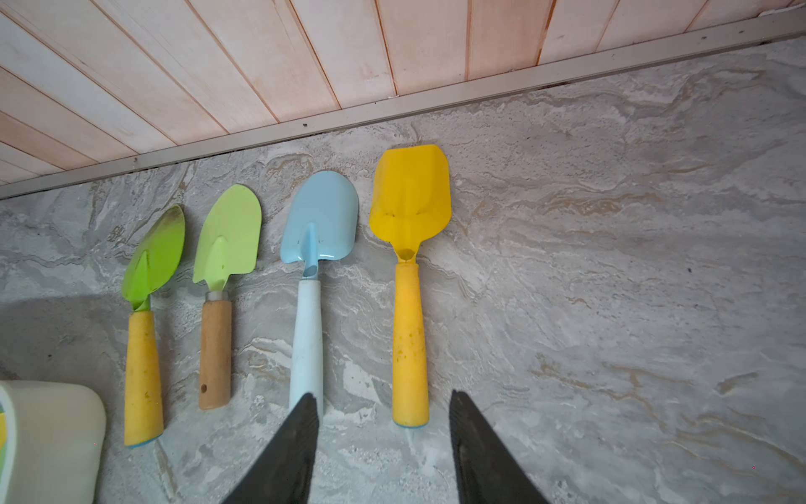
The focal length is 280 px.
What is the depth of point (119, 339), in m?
0.282
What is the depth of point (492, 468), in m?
0.061
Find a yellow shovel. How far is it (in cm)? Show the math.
Location: (409, 214)
Endpoints: (392, 379), (417, 146)
Apparent size = sqrt((417 - 392)^2 + (379 - 146)^2) = 234 px
Real size ≈ 17.1 cm
Distance = focal length * real size / apparent size = 280 * 17.1 / 234 = 20.5 cm
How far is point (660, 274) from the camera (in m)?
0.188
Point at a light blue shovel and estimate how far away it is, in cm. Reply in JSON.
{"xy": [323, 216], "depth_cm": 23.9}
